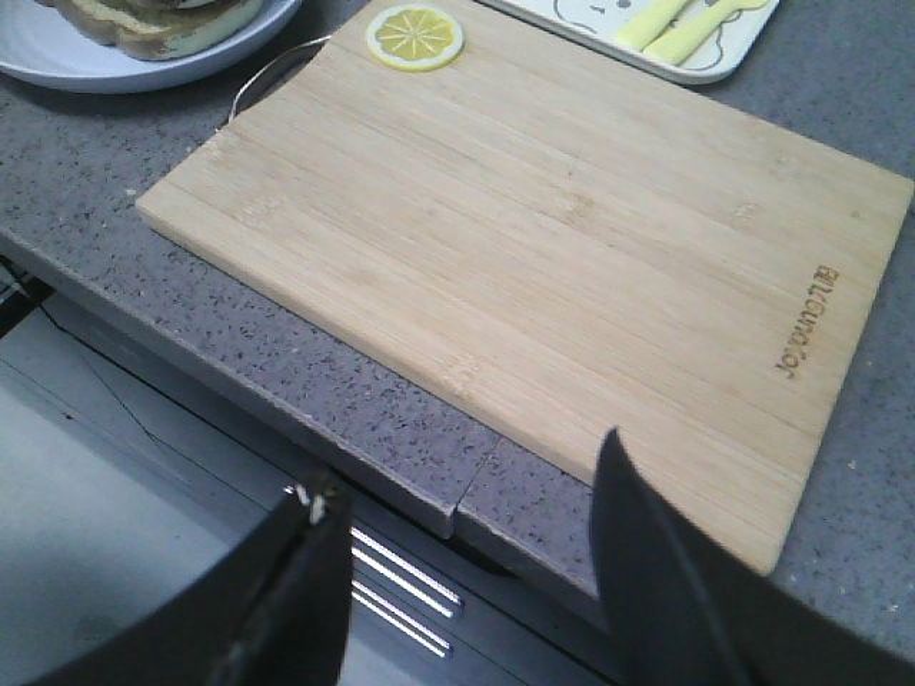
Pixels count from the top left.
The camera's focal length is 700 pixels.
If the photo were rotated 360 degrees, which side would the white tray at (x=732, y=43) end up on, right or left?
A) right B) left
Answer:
A) right
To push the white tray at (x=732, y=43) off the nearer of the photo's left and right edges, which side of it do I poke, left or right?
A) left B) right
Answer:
A) left
